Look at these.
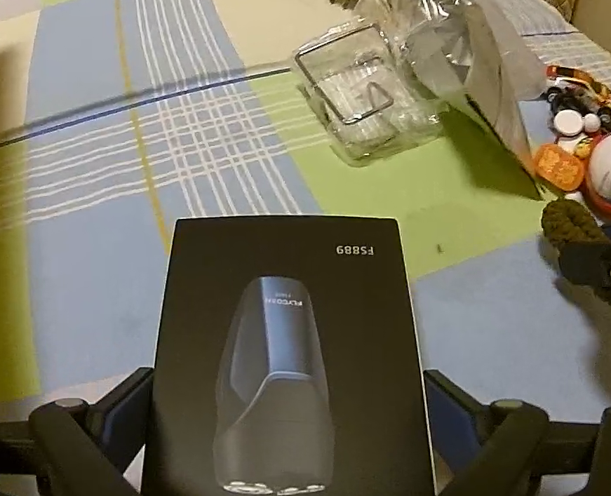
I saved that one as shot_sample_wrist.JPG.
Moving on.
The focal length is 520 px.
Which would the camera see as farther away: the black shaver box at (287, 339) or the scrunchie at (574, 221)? the scrunchie
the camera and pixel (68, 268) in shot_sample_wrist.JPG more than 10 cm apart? yep
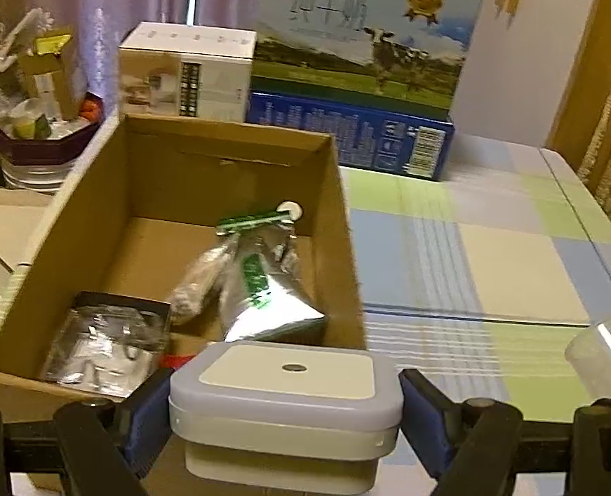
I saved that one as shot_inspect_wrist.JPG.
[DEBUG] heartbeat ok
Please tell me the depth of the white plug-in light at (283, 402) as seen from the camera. 11.8 cm
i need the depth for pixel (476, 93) 132.5 cm
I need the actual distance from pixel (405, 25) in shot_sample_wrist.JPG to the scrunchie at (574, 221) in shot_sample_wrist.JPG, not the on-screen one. 17.0 cm
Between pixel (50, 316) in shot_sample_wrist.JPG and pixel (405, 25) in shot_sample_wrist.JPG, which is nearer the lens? pixel (50, 316) in shot_sample_wrist.JPG
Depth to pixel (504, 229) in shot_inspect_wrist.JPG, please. 67.6 cm
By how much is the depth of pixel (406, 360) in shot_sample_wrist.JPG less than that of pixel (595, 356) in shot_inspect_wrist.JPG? 3.5 cm
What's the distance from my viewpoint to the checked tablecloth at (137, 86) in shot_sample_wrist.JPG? 31.6 cm
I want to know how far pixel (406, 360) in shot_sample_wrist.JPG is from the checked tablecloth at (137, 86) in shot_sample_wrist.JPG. 25.9 cm
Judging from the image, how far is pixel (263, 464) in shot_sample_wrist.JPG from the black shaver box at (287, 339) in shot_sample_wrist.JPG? 3.6 cm
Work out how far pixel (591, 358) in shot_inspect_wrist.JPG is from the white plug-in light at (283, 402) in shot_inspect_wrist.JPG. 13.4 cm
